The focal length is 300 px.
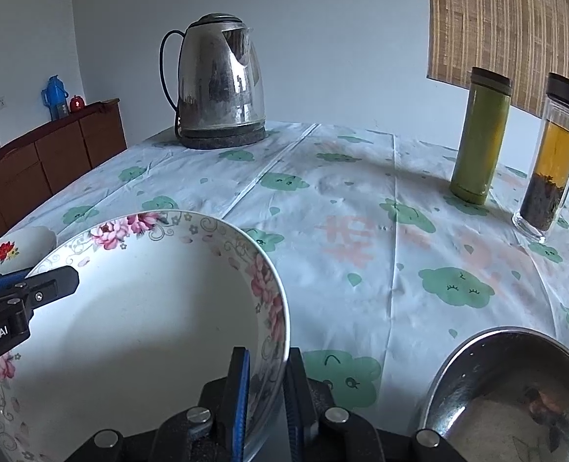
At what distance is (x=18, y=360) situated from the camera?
4.39 inches

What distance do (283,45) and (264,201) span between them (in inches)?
60.97

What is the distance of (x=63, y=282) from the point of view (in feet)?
0.49

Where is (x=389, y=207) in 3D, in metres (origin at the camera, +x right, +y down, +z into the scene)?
(0.116, -0.029, 0.321)

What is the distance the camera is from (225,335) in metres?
0.15

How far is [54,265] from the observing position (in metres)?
0.15

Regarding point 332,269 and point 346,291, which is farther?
point 332,269

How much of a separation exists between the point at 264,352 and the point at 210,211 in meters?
0.21

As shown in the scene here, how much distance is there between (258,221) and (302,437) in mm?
238

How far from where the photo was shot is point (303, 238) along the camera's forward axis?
268 millimetres

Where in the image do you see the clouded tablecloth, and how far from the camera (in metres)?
(357, 245), 0.263 metres

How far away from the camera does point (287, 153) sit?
463 millimetres

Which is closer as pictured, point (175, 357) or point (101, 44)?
point (175, 357)

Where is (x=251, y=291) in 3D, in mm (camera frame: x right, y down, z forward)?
(-18, 32, 157)

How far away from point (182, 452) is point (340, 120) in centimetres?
176.1

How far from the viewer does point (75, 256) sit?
16.5 cm

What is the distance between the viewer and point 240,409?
0.07 meters

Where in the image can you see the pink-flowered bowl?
(142, 332)

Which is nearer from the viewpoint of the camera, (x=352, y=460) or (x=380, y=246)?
(x=352, y=460)
